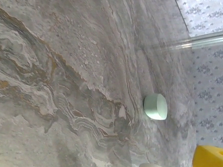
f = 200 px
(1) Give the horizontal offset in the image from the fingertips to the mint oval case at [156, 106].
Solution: Right 10.1 cm
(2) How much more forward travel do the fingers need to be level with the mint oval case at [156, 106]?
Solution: 20.1 cm
